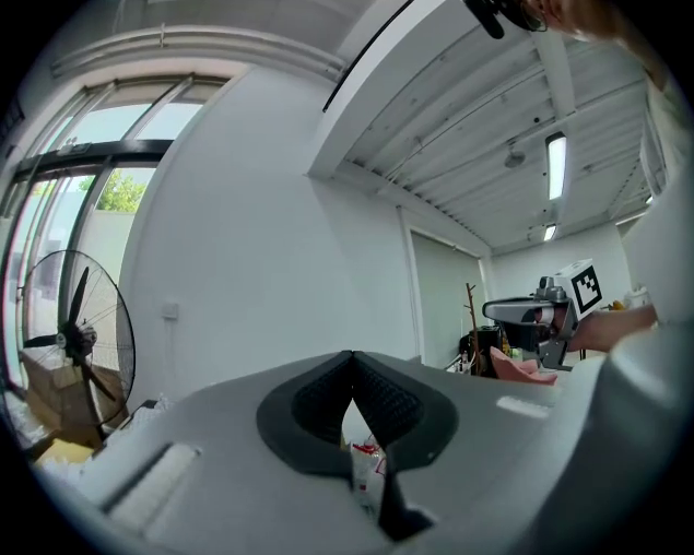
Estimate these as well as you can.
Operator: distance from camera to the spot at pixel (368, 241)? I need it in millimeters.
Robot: around 1430 millimeters
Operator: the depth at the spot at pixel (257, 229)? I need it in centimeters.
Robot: around 95.7 centimeters
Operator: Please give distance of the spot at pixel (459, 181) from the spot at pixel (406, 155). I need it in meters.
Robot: around 0.812 meters
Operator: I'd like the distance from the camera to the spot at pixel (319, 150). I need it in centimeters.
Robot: around 99.6 centimeters
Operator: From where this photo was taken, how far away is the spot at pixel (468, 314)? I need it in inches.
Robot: around 107.6 inches
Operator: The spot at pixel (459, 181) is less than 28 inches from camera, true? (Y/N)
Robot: N
